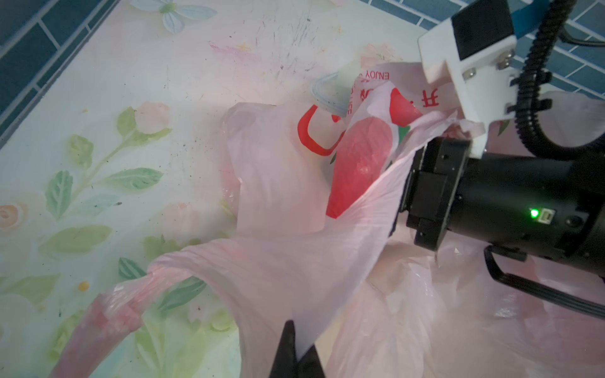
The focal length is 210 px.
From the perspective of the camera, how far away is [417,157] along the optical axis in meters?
0.12

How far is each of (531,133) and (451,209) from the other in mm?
57

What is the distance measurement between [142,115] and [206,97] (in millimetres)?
80

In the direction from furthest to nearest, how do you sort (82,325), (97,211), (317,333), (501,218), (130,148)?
1. (130,148)
2. (97,211)
3. (82,325)
4. (501,218)
5. (317,333)

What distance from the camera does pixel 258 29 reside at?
1.169 ft

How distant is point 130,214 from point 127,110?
5.05 inches

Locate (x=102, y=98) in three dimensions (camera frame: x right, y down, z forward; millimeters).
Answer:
(-234, -124, 258)

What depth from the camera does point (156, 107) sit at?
27.0 cm

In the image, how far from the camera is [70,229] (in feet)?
0.68

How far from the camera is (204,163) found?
25.9 cm

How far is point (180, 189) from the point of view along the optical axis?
0.797 ft

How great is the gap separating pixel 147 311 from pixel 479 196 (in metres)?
0.27

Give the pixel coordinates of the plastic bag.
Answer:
(295, 261)

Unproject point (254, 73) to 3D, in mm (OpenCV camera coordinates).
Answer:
(-62, -189, 324)

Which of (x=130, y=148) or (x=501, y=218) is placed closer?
(x=501, y=218)

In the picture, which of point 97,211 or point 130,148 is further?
point 130,148

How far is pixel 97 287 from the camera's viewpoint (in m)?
0.20

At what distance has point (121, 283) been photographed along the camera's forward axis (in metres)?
0.20
